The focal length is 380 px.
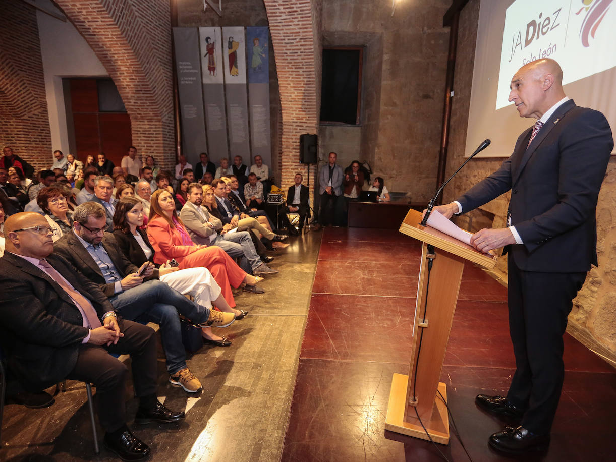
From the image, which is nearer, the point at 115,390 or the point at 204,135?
the point at 115,390

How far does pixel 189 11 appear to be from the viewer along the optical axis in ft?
28.0

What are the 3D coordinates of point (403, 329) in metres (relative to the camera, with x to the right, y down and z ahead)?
(0.75, 0.77, 2.97)

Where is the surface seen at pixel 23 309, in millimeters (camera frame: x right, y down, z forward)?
(-1230, 340, 1692)

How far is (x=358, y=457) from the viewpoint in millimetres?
1755

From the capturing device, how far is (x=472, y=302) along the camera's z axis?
348cm

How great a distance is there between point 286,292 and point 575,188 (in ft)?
9.03

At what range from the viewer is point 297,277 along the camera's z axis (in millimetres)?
4235

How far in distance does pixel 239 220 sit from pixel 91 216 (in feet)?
9.21

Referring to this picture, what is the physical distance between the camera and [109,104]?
379 inches

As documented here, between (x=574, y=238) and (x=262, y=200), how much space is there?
5884 millimetres

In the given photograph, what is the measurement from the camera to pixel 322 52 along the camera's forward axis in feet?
27.4

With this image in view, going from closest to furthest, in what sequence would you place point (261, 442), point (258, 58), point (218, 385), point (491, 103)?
point (261, 442) < point (218, 385) < point (491, 103) < point (258, 58)

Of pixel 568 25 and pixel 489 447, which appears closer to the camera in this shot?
pixel 489 447

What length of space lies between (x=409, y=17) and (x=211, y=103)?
4.53 meters

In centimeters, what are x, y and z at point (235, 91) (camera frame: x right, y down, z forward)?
(-159, -309, 851)

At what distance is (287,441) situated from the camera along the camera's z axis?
73.4 inches

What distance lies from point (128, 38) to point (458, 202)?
23.6ft

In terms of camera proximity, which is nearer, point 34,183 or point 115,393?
point 115,393

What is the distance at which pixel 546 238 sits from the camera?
4.96 ft

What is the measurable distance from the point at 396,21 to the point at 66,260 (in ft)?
25.3

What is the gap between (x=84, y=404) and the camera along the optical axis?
7.14 ft

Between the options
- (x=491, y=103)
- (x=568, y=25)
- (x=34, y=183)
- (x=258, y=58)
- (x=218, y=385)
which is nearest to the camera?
(x=218, y=385)
